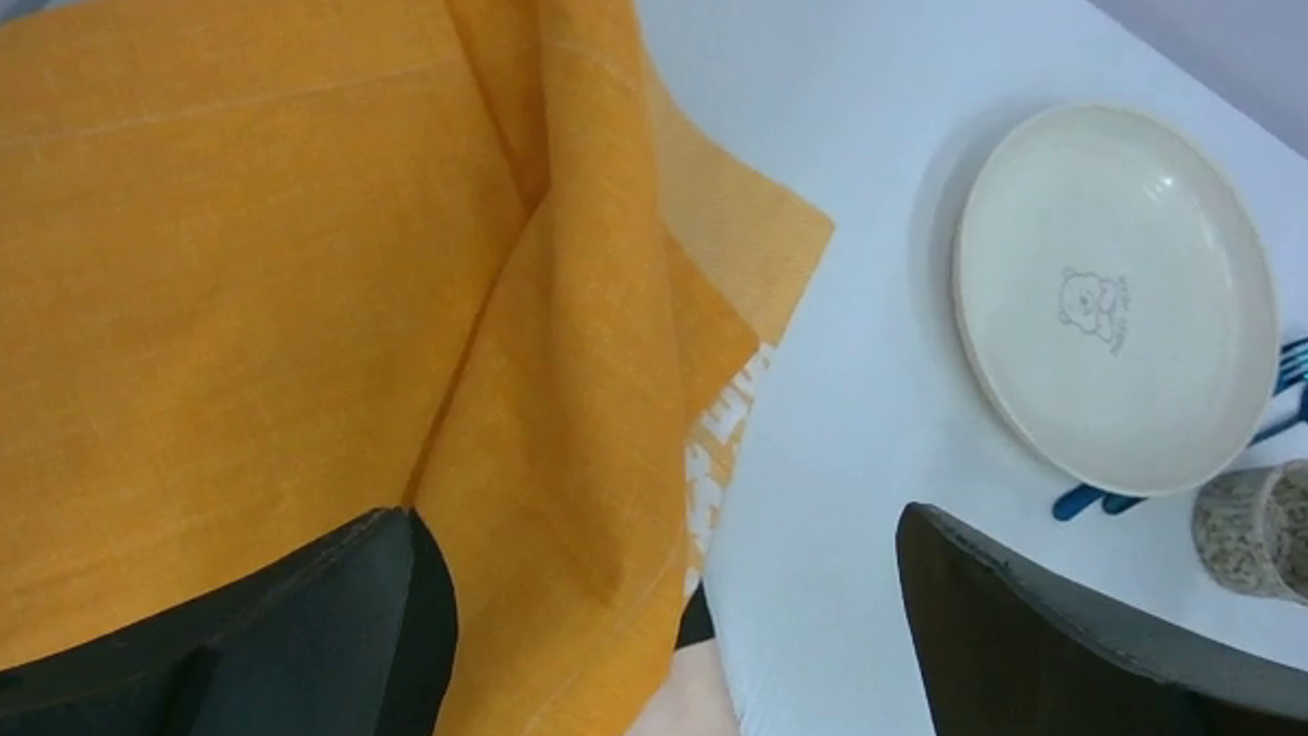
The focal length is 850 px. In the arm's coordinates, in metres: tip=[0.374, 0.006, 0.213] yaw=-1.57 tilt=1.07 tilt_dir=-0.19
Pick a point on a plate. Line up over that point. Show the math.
Plate: pixel (1115, 296)
Going straight down, the gripper lands at: (501, 548)
Gap right in the image ~ 0.313 m
Gap up in the image ~ 0.131 m
Image right, in the arm's axes = (cos(yaw), sin(yaw)) = (cos(-1.57), sin(-1.57)) = (0.001, -1.000)
Image up, in the arm's axes = (-sin(yaw), cos(yaw)) = (1.000, 0.001)
Move = gap right * image right + gap up * image up = 0.313 * (0.001, -1.000) + 0.131 * (1.000, 0.001) = (0.131, -0.313) m
Goal = tip + move = (0.374, 0.006) + (0.131, -0.313) = (0.505, -0.307) m
Distance to move = sqrt(0.131**2 + (-0.313)**2) = 0.339 m
Lined up before moving (within 0.02 m)? 0.339 >= 0.02, so no
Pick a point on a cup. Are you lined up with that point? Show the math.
Cup: pixel (1259, 515)
Going straight down, the gripper lands at: (501, 548)
Gap right in the image ~ 0.372 m
Gap up in the image ~ 0.017 m
Image right, in the arm's axes = (cos(yaw), sin(yaw)) = (cos(-1.57), sin(-1.57)) = (0.001, -1.000)
Image up, in the arm's axes = (-sin(yaw), cos(yaw)) = (1.000, 0.001)
Move = gap right * image right + gap up * image up = 0.372 * (0.001, -1.000) + 0.017 * (1.000, 0.001) = (0.017, -0.372) m
Goal = tip + move = (0.374, 0.006) + (0.017, -0.372) = (0.391, -0.366) m
Distance to move = sqrt(0.017**2 + (-0.372)**2) = 0.372 m
Lined up (within 0.02 m)? 0.372 >= 0.02, so no
